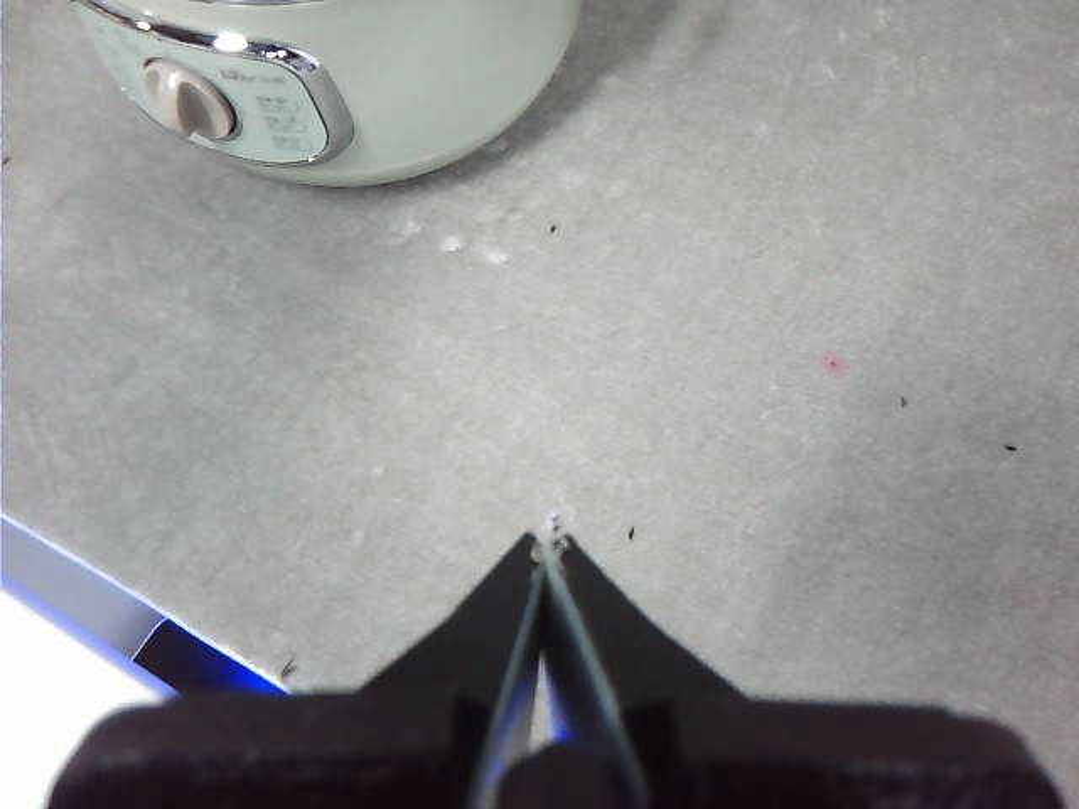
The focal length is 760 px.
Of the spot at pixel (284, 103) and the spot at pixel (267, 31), the spot at pixel (284, 103) is lower.
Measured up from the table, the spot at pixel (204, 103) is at 8.7 cm.
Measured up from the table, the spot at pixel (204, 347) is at 0.0 cm.
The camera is 35.1 cm above the table.
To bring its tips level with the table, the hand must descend 21.6 cm.
